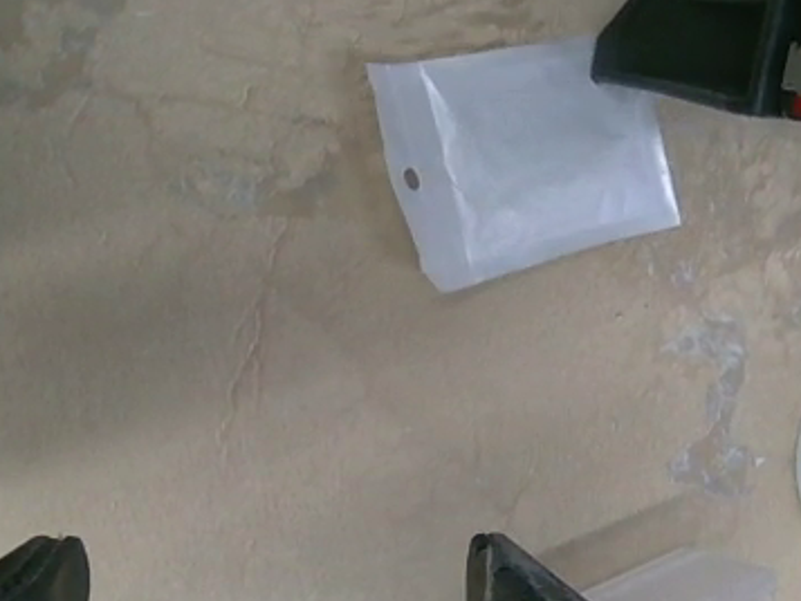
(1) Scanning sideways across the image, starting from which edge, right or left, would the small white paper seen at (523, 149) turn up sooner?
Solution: right
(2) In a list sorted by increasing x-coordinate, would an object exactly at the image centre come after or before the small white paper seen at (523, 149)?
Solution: before
